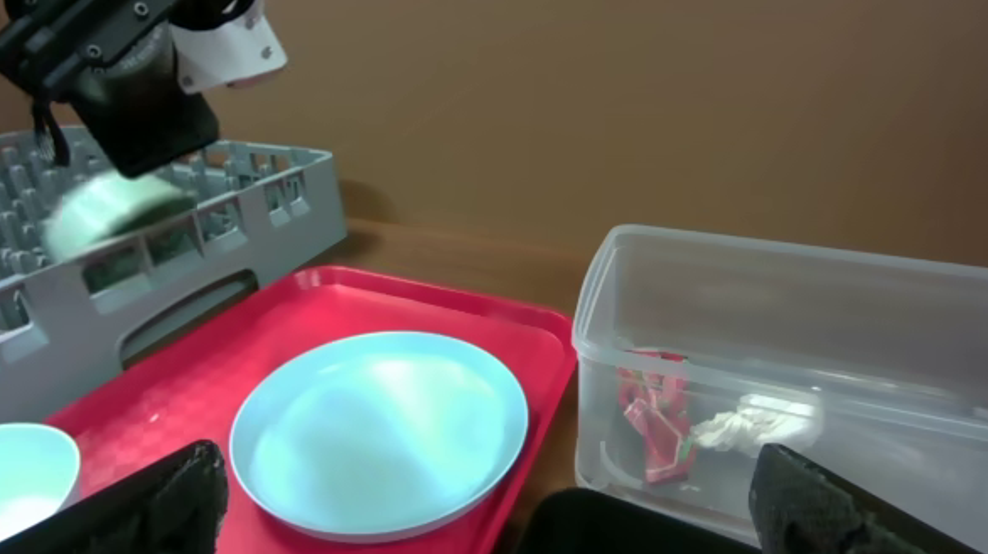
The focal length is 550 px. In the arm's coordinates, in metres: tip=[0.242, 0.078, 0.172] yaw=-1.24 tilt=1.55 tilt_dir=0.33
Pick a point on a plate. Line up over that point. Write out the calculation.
Plate: at (380, 428)
Where the gripper would land: below the picture
Gap right in the picture ≈ -0.070 m
Gap up in the picture ≈ 0.209 m
Picture right, in the arm's axes = (cos(yaw), sin(yaw)) = (cos(-1.24), sin(-1.24)) = (0.325, -0.946)
Picture up, in the arm's axes = (-sin(yaw), cos(yaw)) = (0.946, 0.325)
Move = gap right * picture right + gap up * picture up = -0.070 * (0.325, -0.946) + 0.209 * (0.946, 0.325) = (0.175, 0.134) m
New position = tip + move = (0.242, 0.078) + (0.175, 0.134) = (0.417, 0.212) m
Length of the move = sqrt(0.175^2 + 0.134^2) = 0.220 m
Lined up before moving (within 0.02 m)? 0.220 >= 0.02, so no
